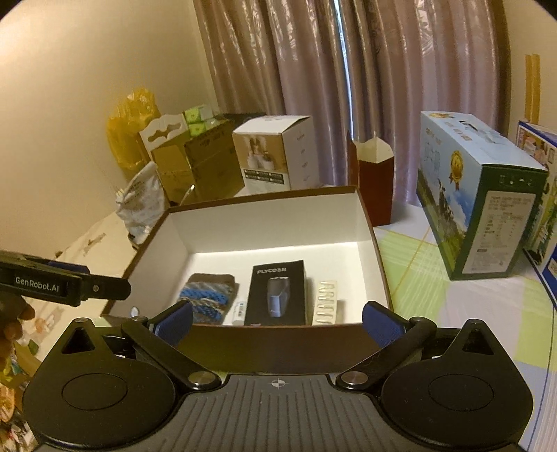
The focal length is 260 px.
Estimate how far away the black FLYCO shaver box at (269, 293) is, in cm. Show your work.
Actual size: about 7.8 cm
Opposite edges: (249, 294), (305, 292)
Size in pixels = sqrt((305 - 249)^2 + (294 - 292)^2) = 56 px
Depth = focal length * actual size / size in pixels = 260 * 7.8 / 56 = 36.2 cm
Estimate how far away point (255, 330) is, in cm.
23.0
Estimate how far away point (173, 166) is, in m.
1.130
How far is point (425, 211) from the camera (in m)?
0.479
